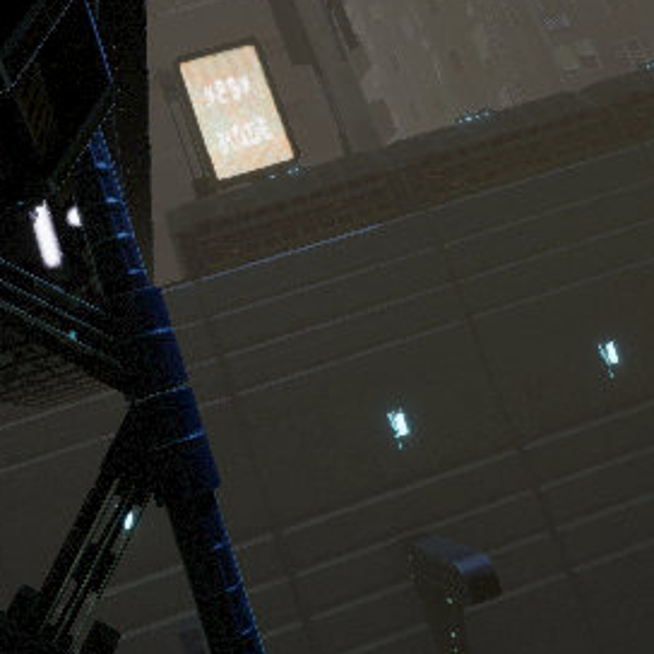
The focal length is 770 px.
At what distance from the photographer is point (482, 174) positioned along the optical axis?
2055cm

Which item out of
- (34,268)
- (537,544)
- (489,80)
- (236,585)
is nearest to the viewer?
(236,585)

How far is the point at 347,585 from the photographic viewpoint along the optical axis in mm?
17889

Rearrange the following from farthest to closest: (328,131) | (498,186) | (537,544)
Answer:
(328,131) > (498,186) > (537,544)

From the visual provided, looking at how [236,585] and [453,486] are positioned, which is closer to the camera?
[236,585]

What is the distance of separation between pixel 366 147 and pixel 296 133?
8517mm

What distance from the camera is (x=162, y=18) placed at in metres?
29.8

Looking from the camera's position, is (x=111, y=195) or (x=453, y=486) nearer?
(x=111, y=195)

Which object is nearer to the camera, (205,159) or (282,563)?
(282,563)

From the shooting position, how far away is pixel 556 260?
20.0 m

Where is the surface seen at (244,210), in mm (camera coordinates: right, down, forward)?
(-2142, -2958, 19041)

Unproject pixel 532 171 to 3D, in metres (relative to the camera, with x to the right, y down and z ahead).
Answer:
(5.23, -4.16, 21.16)

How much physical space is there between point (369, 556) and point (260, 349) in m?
5.14

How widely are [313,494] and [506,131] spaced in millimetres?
10558

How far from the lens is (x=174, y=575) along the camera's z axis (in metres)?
17.1

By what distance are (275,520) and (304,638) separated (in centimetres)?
248

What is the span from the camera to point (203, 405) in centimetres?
1773

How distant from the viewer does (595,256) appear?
20.2 m

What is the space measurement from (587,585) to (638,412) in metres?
4.14

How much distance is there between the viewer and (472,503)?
61.6 ft

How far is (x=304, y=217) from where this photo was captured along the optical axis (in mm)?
19243

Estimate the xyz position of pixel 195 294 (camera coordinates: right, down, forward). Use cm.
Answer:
(-317, -80, 1799)

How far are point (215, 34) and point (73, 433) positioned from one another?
19604 mm
